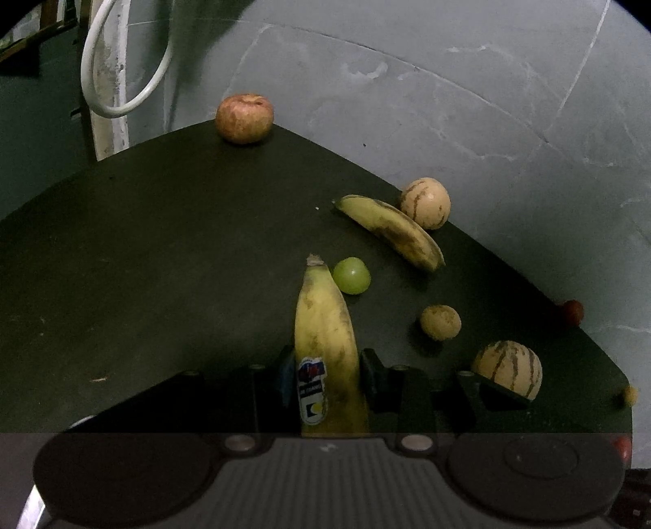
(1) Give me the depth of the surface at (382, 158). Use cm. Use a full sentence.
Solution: From the lens, the surface at (382, 158) is about 33.2 cm away.
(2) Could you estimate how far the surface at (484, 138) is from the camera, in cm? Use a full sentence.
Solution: In camera coordinates, the surface at (484, 138) has a depth of 25.5 cm.
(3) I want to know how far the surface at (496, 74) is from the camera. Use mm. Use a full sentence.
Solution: From the lens, the surface at (496, 74) is about 207 mm away.
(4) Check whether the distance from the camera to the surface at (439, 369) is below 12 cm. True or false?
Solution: False
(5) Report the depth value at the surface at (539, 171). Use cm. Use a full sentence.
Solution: The surface at (539, 171) appears at a camera distance of 23.9 cm.
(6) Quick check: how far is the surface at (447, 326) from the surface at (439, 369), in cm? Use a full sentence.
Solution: A straight line from the surface at (447, 326) to the surface at (439, 369) would be 3.2 cm long.
